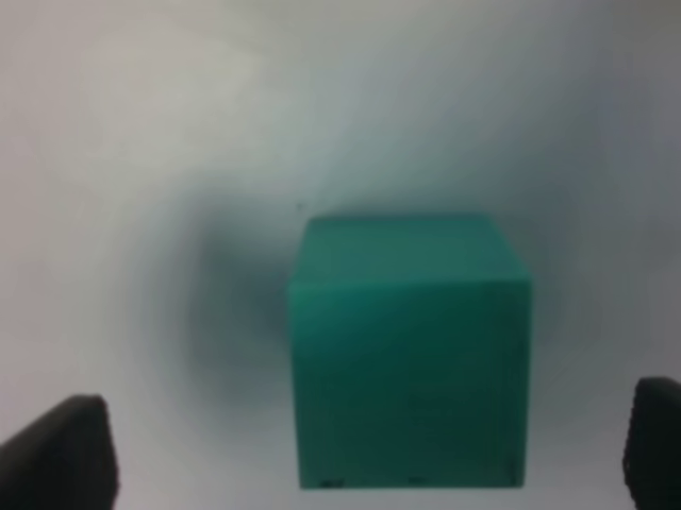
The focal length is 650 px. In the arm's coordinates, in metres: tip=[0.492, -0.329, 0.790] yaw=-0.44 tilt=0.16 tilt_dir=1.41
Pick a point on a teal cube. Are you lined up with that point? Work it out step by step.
Teal cube: at (410, 352)
Where the gripper would land: (356, 416)
Error right in the picture ≈ 0.008 m
Error up in the picture ≈ 0.017 m
Picture right, in the arm's axes = (cos(yaw), sin(yaw)) = (cos(-0.44), sin(-0.44)) = (0.905, -0.426)
Picture up, in the arm's axes = (-sin(yaw), cos(yaw)) = (0.426, 0.905)
Move = error right · picture right + error up · picture up = 0.008 · (0.905, -0.426) + 0.017 · (0.426, 0.905) = (0.014, 0.012) m
Target = tip + move = (0.492, -0.329) + (0.014, 0.012) = (0.506, -0.317) m
Length of the move = √(0.014² + 0.012²) = 0.018 m
Lined up (within 0.02 m)? 0.018 < 0.02, so yes
